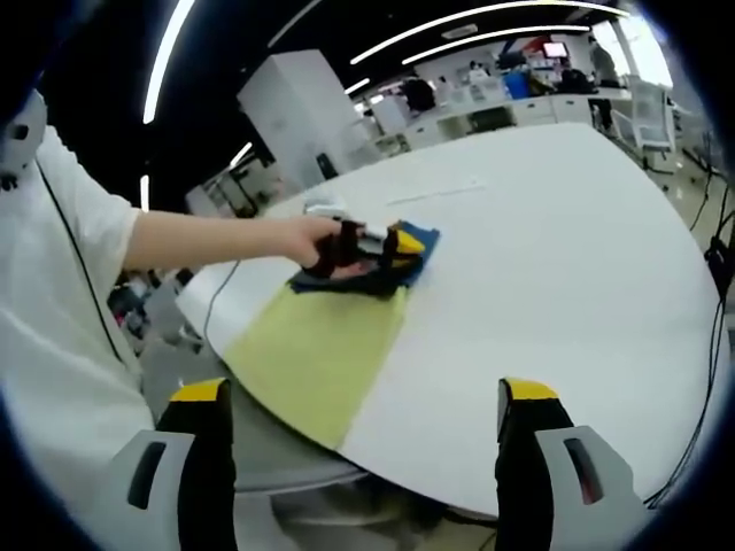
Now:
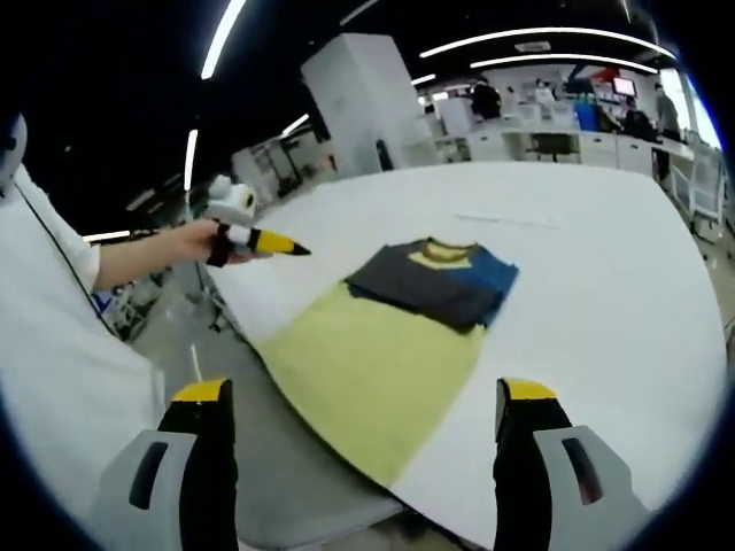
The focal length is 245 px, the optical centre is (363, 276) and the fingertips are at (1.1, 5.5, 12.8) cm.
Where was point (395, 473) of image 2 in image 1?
[341, 437]
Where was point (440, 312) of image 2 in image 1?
[368, 288]
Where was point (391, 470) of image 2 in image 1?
[337, 434]
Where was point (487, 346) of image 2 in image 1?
[413, 312]
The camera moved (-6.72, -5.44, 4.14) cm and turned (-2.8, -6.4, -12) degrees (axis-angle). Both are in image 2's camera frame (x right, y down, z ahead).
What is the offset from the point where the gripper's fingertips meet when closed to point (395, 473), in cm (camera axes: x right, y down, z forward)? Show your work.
Same point in image 1: (341, 437)
Lens distortion: too large to triangulate
Depth by eye ≈ 19.4 cm
Right of the camera ≈ 3.4 cm
Down from the camera ≈ 20.9 cm
From the fingertips = (right, down, depth) - fingertips = (3.4, 20.9, 19.4) - (1.1, 5.5, 12.8) = (2.3, 15.4, 6.6) cm
Between the fingers? no
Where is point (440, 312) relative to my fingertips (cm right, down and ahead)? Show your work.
Same point in image 1: (368, 288)
Lens distortion: too large to triangulate
Depth by eye ≈ 35.8 cm
Right of the camera ≈ 11.8 cm
Down from the camera ≈ 5.6 cm
From the fingertips = (right, down, depth) - fingertips = (11.8, 5.6, 35.8) - (1.1, 5.5, 12.8) = (10.7, 0.1, 23.0) cm
Between the fingers? no
